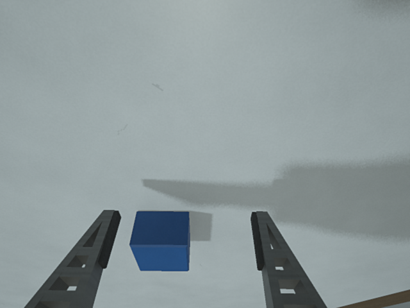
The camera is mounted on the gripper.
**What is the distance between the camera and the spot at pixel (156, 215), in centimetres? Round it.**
approximately 15 centimetres

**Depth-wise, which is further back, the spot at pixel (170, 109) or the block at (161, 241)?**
the block at (161, 241)

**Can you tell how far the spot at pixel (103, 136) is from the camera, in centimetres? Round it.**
approximately 11 centimetres

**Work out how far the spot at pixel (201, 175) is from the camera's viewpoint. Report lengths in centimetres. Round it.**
approximately 13 centimetres

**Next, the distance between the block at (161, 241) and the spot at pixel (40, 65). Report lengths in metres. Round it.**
approximately 0.10 metres

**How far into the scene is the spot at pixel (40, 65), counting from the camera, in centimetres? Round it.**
approximately 9 centimetres

